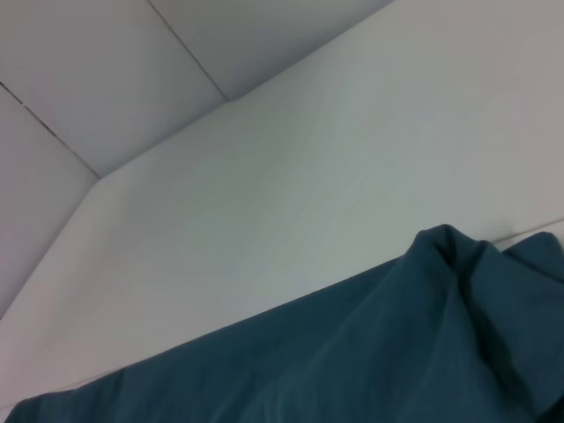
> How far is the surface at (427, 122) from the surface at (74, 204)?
0.881 meters
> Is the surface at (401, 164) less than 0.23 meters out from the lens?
nope
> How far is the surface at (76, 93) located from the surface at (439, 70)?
0.774 meters
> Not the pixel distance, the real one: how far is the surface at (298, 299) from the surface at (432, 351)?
0.172 meters
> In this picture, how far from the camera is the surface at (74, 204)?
1.162 meters
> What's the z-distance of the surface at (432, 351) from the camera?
0.282 meters
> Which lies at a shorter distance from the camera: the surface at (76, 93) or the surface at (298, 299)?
the surface at (298, 299)
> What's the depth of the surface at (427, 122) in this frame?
0.516 meters
